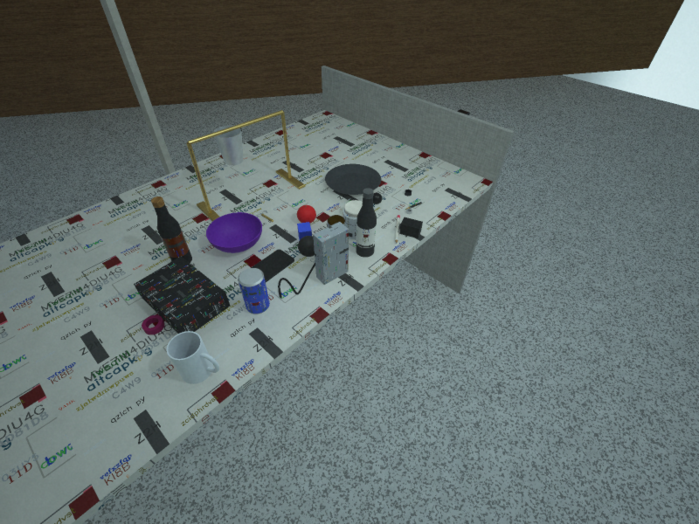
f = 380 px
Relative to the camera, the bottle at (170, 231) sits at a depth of 1073mm.
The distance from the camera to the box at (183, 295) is 1007mm.
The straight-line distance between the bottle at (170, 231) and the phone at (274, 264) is 307mm.
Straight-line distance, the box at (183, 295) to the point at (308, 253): 375mm.
